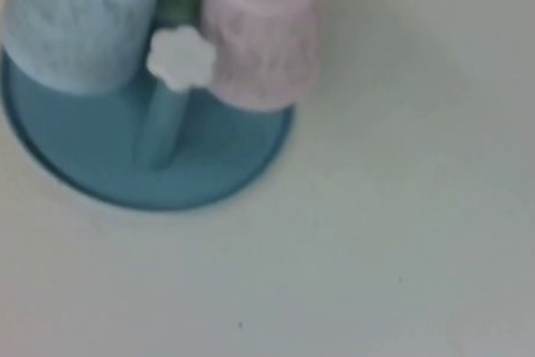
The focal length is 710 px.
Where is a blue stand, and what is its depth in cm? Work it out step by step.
Location: (84, 138)
Endpoints: (4, 106), (262, 171)
Apparent span = √((262 - 4)² + (171 - 106)²) = 266 px
True span ≈ 16.2 cm
Distance = focal length · true span / apparent span = 710 · 16.2 / 266 = 43.2 cm
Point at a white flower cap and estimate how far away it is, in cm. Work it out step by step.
Location: (180, 56)
Endpoints: (148, 59), (215, 59)
Apparent span = 215 - 148 = 67 px
True span ≈ 3.1 cm
Distance = focal length · true span / apparent span = 710 · 3.1 / 67 = 32.9 cm
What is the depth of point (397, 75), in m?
0.54
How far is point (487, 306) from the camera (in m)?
0.51
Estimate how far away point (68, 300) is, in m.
0.42
